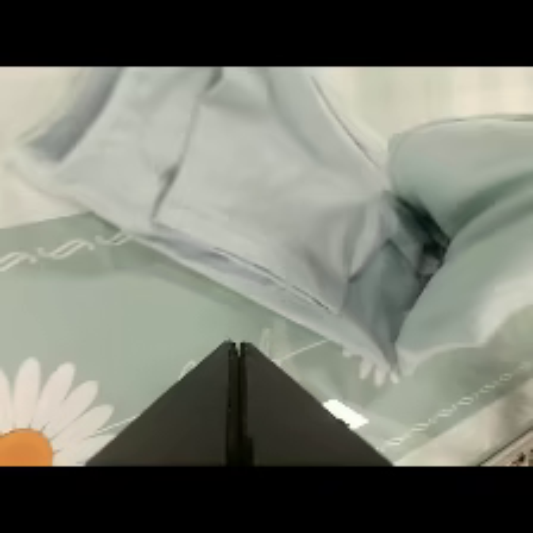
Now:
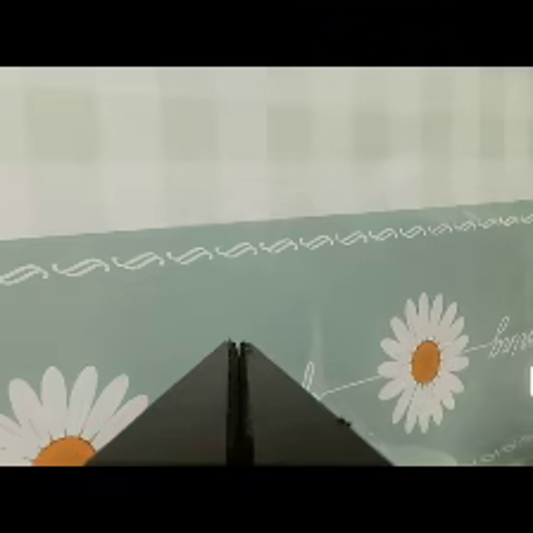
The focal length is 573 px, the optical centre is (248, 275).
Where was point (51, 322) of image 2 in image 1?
out of view
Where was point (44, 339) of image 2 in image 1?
out of view
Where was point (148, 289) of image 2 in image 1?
[83, 275]
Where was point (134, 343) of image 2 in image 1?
[75, 331]
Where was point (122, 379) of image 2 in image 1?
[69, 369]
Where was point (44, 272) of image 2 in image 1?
out of view
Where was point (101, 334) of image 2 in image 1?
[38, 326]
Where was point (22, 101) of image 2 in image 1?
out of view
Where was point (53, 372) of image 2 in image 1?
out of view
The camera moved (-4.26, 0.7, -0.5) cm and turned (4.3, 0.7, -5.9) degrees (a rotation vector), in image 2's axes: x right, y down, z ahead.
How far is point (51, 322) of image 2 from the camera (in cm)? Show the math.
Same point in image 1: out of view, so can't triangulate
Estimated depth ≈ 30.8 cm
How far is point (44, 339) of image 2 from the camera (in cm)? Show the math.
Same point in image 1: out of view, so can't triangulate
Estimated depth ≈ 30.7 cm
